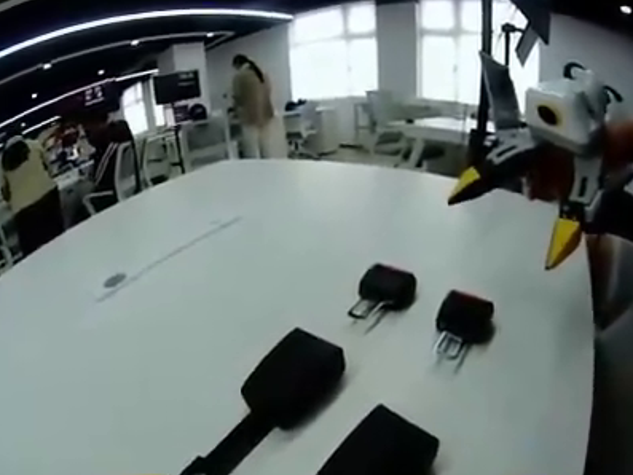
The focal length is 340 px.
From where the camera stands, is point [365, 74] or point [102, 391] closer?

point [102, 391]

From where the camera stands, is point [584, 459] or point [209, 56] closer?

point [584, 459]

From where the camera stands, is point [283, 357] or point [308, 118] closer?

point [283, 357]

